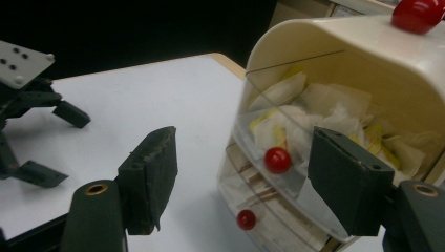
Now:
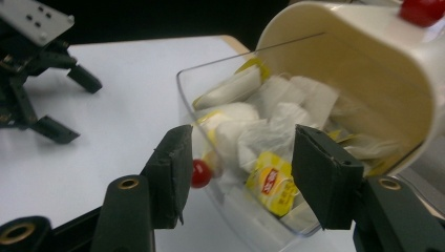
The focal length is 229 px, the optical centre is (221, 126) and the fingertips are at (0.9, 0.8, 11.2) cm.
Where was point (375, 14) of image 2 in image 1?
[365, 25]
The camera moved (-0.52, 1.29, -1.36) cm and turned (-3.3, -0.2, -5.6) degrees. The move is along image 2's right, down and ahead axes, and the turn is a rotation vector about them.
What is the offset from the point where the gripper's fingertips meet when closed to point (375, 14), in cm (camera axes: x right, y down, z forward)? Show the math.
In image 1: (365, 25)
Lens distortion: small
With the camera's turn undone = (365, 25) rotated by (3.3, 0.2, 5.6) degrees = (380, 24)
Shift in y = 24 − 14 = 10 px
Pixels from centre = 24 − 126 = -102 px
Depth = (focal length × move down − pixels from centre × move ahead) / shift = (229 × 1.29 − (-102) × (-1.36)) / 10 = (295.41 − 138.72) / 10 = 156.69 / 10 = 15.7 cm
Right of the camera ≈ 10.7 cm
Down from the camera ≈ -7.8 cm
Offset = (right, down, depth) − fingertips = (10.7, -7.8, 15.7) − (0.9, 0.8, 11.2) = (9.8, -8.6, 4.5) cm
Would closing now pinch that exact spot? no
